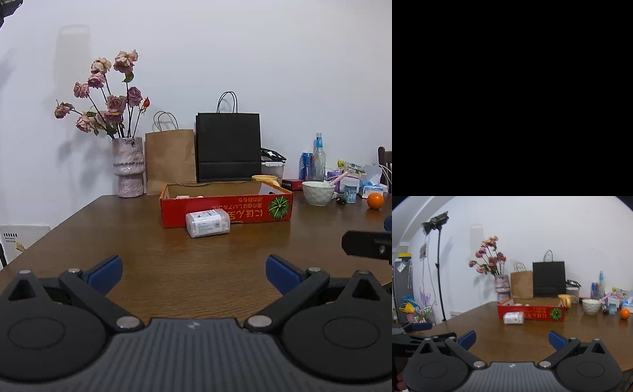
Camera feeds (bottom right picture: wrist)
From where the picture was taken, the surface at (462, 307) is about 1328 mm away.
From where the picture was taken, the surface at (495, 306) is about 872 mm away.
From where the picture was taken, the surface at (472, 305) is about 1261 mm away.
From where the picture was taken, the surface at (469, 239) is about 1078 mm away.
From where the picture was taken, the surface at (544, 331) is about 404 mm away.
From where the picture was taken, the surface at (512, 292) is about 987 mm away.
